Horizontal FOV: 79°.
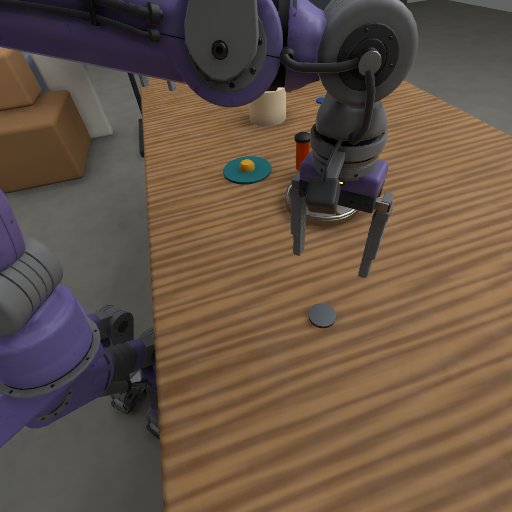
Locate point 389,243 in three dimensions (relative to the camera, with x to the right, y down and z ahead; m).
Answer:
(0.263, -0.025, 0.614)

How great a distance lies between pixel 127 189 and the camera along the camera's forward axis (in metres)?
2.316

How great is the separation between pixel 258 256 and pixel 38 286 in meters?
0.362

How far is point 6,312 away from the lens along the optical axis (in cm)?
40.2

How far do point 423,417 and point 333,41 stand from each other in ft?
1.416

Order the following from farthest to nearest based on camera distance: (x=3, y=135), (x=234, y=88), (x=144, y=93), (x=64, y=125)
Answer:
(x=64, y=125) > (x=3, y=135) > (x=144, y=93) > (x=234, y=88)

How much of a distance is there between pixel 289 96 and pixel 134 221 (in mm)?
1326

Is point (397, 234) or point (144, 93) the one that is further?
point (144, 93)

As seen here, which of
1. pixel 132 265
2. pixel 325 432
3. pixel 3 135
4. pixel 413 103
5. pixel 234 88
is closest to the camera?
pixel 234 88

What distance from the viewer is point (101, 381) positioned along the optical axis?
2.445 ft

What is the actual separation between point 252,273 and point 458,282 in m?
0.360

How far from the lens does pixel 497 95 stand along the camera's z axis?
2939mm

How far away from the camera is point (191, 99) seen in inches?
48.26

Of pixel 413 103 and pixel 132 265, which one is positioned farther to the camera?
pixel 132 265

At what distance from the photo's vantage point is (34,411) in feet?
1.809

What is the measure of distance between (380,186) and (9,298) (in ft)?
1.528

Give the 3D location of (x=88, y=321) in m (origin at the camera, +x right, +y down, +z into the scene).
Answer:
(-0.323, 0.126, 0.603)

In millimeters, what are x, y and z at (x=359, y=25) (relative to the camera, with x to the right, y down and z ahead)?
(68, -152, 206)

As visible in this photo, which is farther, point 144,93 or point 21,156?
point 21,156

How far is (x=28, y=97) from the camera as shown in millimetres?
2342

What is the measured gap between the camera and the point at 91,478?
3.549 feet

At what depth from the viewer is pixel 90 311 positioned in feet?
5.162

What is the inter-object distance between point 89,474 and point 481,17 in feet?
23.809
